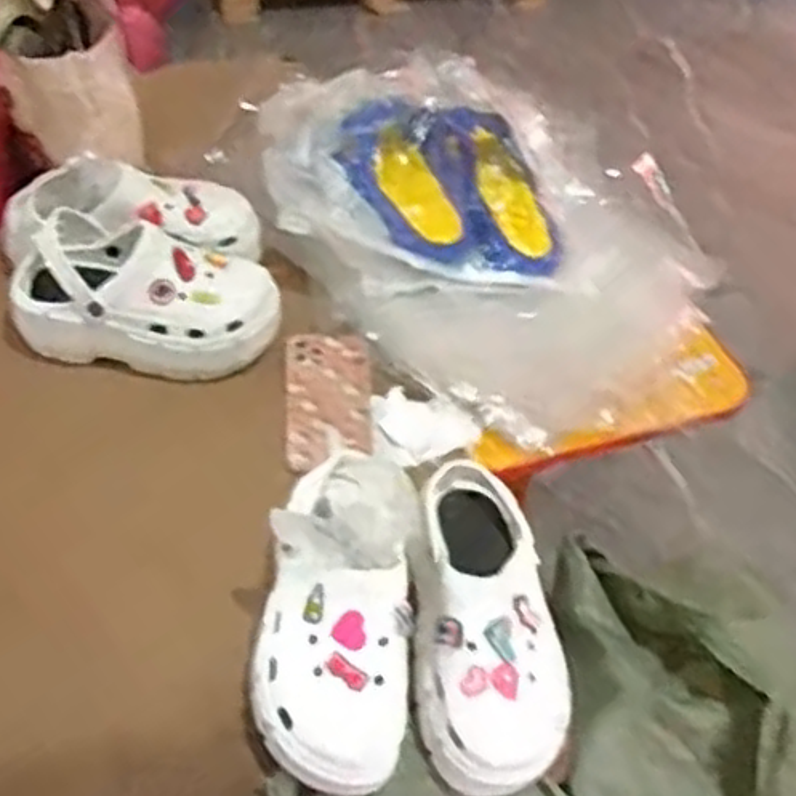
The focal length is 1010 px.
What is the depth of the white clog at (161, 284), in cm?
96.8
